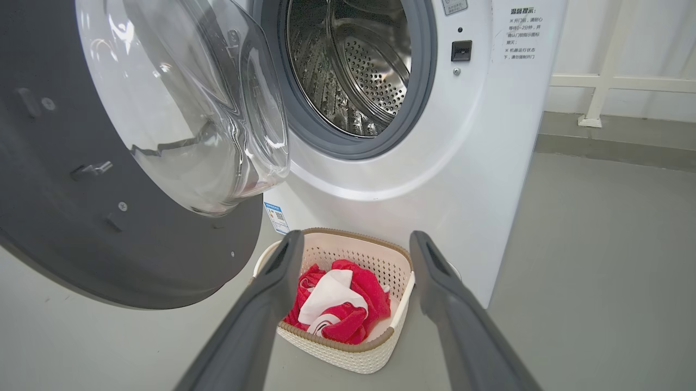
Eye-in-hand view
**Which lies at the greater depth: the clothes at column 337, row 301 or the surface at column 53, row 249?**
The clothes at column 337, row 301.

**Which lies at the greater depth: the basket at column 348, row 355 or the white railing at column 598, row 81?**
The white railing.

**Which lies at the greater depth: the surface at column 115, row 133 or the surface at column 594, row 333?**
The surface at column 594, row 333.

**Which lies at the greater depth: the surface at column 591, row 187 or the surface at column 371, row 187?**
The surface at column 591, row 187.

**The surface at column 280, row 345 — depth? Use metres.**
0.560 meters.

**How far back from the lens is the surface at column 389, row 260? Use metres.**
0.560 meters.

